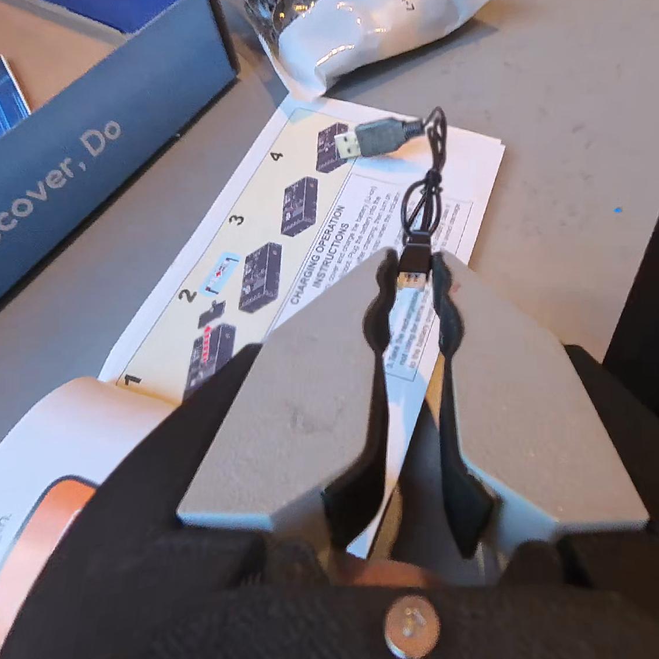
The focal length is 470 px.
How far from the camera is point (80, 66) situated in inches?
12.19

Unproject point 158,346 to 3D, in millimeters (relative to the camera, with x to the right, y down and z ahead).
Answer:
(-70, 5, 221)

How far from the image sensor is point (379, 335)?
10.5cm

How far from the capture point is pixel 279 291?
22.4 centimetres

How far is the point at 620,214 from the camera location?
8.57 inches

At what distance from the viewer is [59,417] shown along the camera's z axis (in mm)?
185

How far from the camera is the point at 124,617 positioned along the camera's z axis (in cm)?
6.2

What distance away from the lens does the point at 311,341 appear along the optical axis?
9.8 centimetres

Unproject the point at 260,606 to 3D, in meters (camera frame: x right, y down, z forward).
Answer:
(-0.007, 0.030, 0.056)

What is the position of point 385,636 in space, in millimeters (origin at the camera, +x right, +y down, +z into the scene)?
(7, 32, 52)

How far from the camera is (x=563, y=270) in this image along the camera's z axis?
210 mm

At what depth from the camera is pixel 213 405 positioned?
0.286 feet
